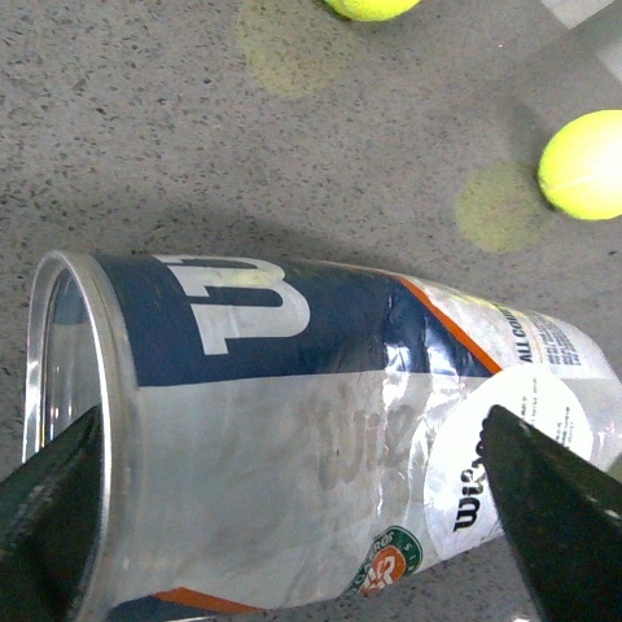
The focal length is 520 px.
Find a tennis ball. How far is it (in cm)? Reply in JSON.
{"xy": [600, 161], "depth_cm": 30.8}
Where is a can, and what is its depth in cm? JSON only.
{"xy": [294, 407], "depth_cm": 10.2}
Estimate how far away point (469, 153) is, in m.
0.309
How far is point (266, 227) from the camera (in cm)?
20.0
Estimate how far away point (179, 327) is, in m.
0.093
